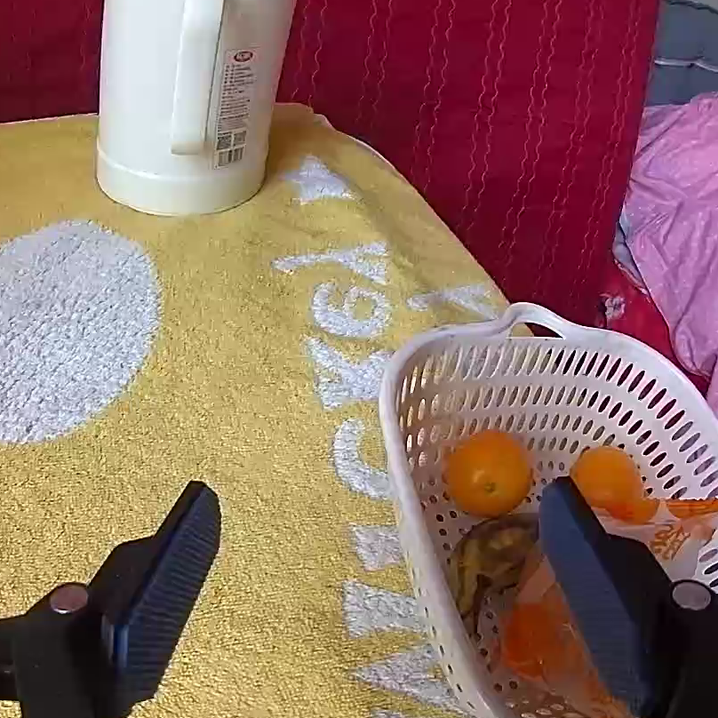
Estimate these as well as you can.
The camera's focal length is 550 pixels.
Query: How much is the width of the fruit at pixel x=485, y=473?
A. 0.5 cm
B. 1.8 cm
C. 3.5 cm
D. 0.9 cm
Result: C.
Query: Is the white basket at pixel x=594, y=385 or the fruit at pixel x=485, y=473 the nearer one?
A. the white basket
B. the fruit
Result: B.
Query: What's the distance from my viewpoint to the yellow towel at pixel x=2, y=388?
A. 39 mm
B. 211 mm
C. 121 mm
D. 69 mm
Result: B.
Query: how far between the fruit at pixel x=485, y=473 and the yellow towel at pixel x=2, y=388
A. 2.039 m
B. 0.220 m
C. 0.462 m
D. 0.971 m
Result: B.
